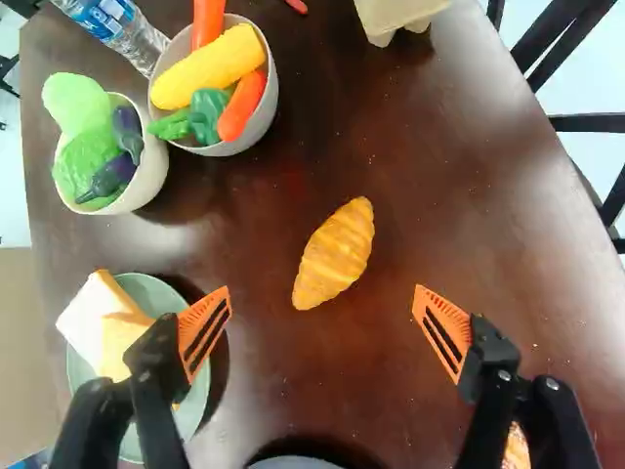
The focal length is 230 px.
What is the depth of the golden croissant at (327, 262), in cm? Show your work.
True size ≈ 12.5 cm
Opposite edges: (292, 298), (372, 218)
Size in pixels = √((372 - 292)² + (298 - 218)²) = 113 px
Distance = focal length · true size / size in pixels = 230 · 12.5 / 113 = 25.4 cm
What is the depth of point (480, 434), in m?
0.08
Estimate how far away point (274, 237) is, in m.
0.31
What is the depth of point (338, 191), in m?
0.29
